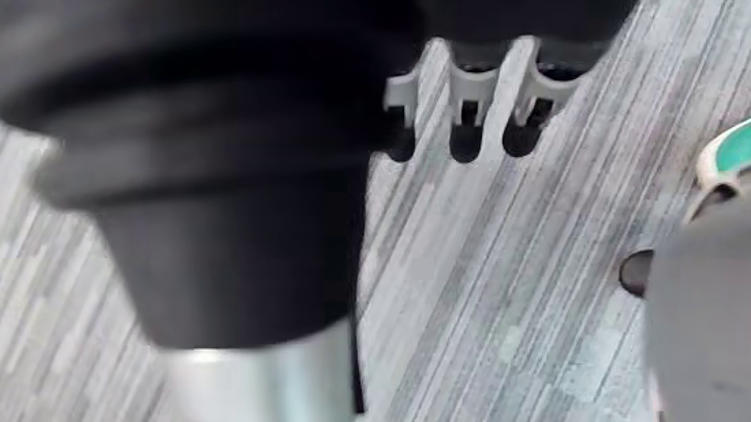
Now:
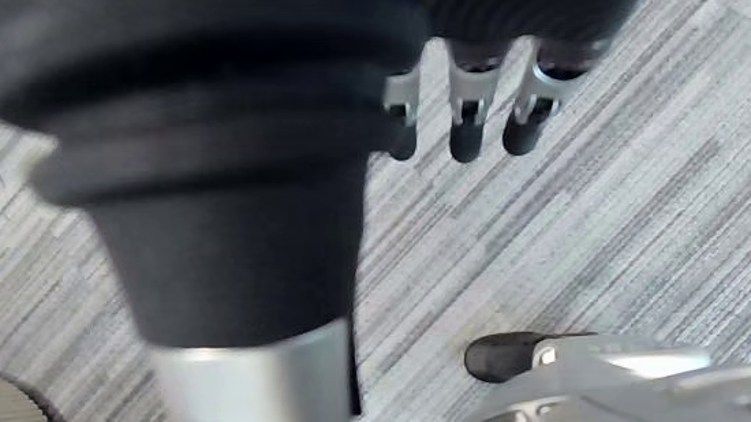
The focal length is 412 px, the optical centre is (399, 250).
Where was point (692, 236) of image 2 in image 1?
[545, 187]
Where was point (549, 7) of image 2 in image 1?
on the gripper
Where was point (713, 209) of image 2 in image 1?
[555, 158]
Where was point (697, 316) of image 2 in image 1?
[569, 255]
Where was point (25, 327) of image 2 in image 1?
out of view
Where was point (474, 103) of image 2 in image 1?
on the gripper
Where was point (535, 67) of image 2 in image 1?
on the gripper
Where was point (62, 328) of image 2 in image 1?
out of view
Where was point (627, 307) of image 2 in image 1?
[510, 267]
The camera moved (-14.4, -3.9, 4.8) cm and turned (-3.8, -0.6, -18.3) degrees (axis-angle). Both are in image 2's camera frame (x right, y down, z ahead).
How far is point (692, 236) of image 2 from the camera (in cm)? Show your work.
Match in image 1: (545, 187)
Lens distortion: small
Corrected for the turn = (545, 187) rotated by (3.8, 0.6, 18.3) degrees = (568, 210)
Disparity in x = 568 - 692 = -124 px
Pixels from centre = 568 - 399 = 169 px
Depth = (focal length * move right - pixels from centre * move ahead) / disparity = (412 * (-14.4) - 169 * 4.8) / (-124) = (-5932.8 - 811.2) / (-124) = -6744 / (-124) = 54.4 cm
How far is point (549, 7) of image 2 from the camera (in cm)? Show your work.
Match in image 1: it moves with the camera, so can't triangulate
Depth: about 6.3 cm
